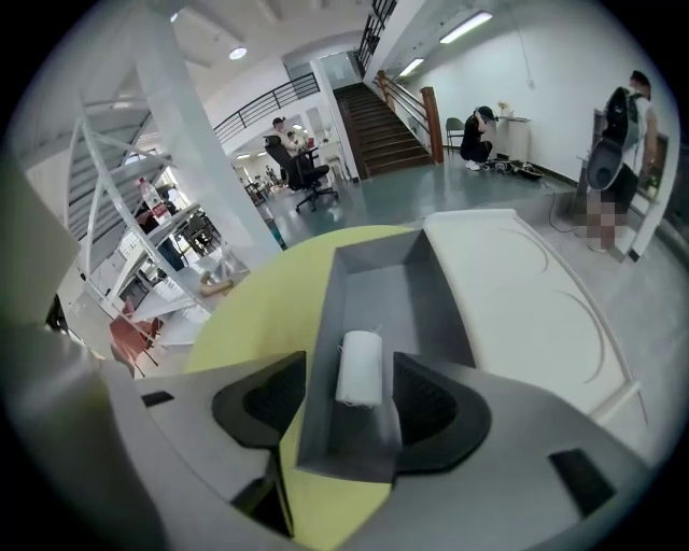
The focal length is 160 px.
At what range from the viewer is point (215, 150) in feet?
2.38

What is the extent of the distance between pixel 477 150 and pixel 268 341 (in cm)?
286.7

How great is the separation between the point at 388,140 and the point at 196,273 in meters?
3.61

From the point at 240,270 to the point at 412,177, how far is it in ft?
8.02

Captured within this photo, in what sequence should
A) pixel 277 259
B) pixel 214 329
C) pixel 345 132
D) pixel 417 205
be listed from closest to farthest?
pixel 214 329, pixel 277 259, pixel 417 205, pixel 345 132

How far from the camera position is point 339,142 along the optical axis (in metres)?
2.40

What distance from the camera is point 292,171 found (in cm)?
186.3

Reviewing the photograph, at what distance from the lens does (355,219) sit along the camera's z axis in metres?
1.58

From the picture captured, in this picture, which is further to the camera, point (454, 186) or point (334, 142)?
point (334, 142)

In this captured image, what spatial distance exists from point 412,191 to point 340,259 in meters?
1.87

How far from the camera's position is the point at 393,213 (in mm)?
1435

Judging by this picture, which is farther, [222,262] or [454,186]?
[454,186]

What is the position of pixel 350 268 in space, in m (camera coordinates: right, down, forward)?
(0.008, -0.016, 0.273)

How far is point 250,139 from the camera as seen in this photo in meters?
4.56

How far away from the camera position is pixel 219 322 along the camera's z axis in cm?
33.4

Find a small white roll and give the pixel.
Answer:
[359, 368]

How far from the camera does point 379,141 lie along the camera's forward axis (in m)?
2.57

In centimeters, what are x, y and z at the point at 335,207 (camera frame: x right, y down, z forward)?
(-12.8, -90.3, 197.6)
